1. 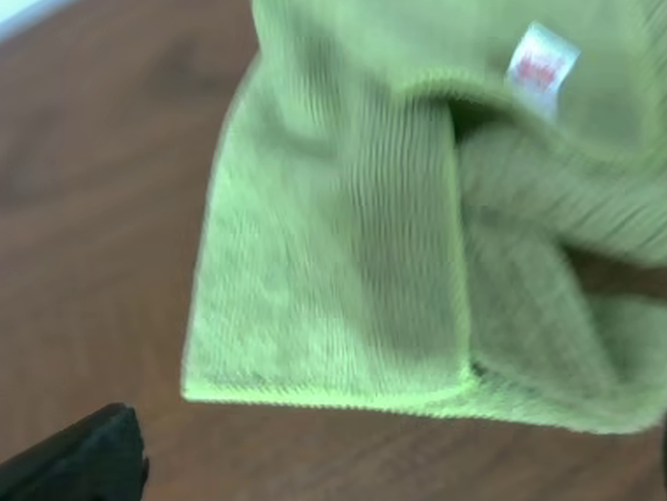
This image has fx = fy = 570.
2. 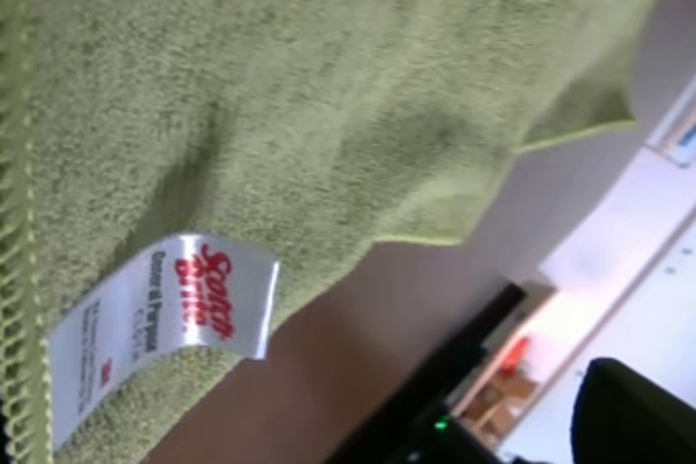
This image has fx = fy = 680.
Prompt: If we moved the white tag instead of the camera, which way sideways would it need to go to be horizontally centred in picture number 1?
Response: left

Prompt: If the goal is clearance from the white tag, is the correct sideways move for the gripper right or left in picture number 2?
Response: right

